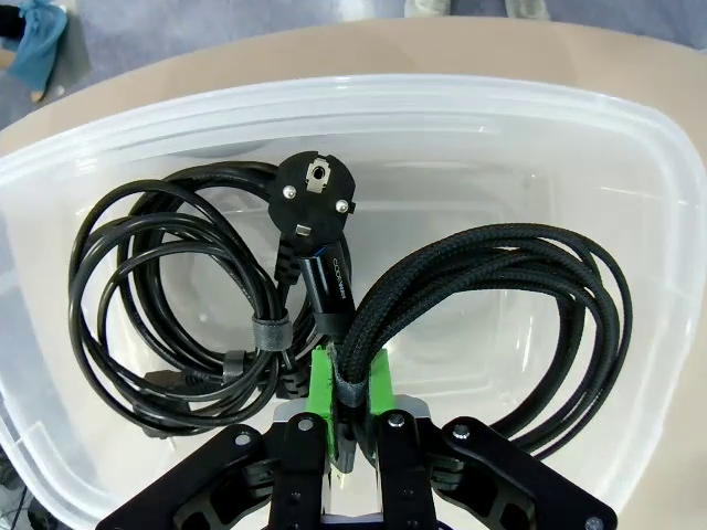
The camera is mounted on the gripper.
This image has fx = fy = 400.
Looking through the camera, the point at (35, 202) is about 19.5 centimetres away.
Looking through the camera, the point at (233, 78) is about 20.1 centimetres away.
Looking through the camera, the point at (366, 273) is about 22.1 centimetres away.
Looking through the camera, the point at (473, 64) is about 19.1 centimetres away.
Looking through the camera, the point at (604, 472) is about 14.5 centimetres away.
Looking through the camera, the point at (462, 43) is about 18.8 centimetres away.
